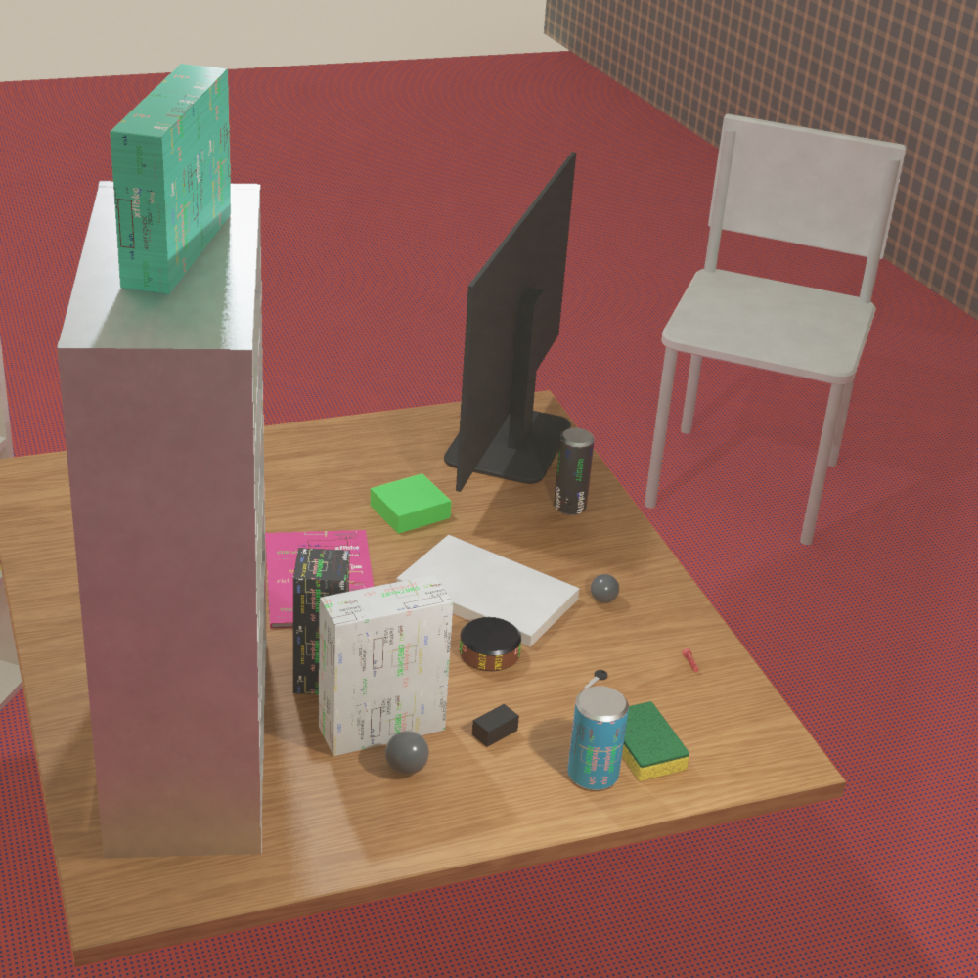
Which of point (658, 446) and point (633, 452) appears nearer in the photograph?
point (658, 446)

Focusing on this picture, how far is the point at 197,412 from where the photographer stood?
160.8cm

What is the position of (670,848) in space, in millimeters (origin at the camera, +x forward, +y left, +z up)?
(3002, -332, -658)

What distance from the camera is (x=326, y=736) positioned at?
2.110m

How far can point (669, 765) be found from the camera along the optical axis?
6.862 feet

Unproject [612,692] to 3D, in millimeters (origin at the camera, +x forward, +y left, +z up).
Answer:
(2042, -154, -254)

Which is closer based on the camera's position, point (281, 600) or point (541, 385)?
point (281, 600)

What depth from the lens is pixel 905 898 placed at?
2.935 metres

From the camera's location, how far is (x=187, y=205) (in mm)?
1678

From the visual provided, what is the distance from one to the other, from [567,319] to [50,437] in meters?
1.537

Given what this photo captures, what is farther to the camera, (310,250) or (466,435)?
(310,250)

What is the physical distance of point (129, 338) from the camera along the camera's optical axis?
5.184 ft

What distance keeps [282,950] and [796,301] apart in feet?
6.541

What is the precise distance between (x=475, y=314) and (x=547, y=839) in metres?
0.771

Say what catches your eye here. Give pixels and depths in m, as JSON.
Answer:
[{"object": "can", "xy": [598, 737], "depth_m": 2.017}]

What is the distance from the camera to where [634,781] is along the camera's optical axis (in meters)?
2.087

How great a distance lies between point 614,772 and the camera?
2.061 metres

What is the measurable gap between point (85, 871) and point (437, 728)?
48.4cm
